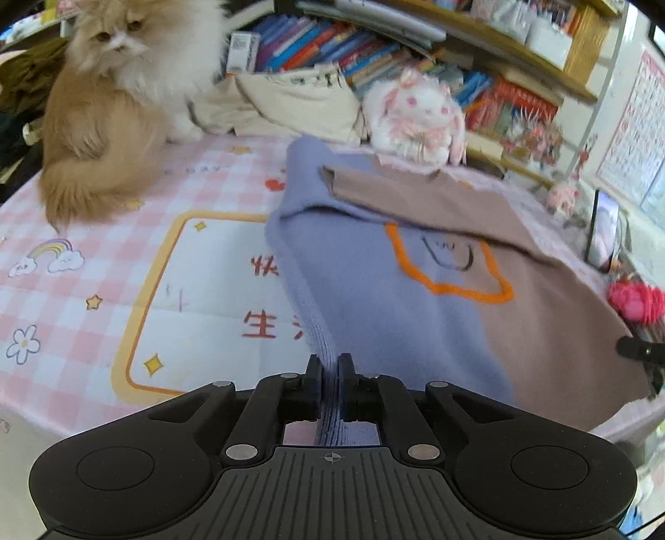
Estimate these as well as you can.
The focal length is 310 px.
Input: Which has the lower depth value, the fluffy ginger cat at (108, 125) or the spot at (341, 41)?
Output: fluffy ginger cat at (108, 125)
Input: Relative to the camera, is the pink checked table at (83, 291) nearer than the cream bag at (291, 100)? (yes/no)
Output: Yes
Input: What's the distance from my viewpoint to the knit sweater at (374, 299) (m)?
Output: 0.240
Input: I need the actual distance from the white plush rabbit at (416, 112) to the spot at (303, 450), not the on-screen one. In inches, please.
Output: 22.2
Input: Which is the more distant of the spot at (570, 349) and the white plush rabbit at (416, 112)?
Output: white plush rabbit at (416, 112)
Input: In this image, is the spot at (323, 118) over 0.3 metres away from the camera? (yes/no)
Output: Yes
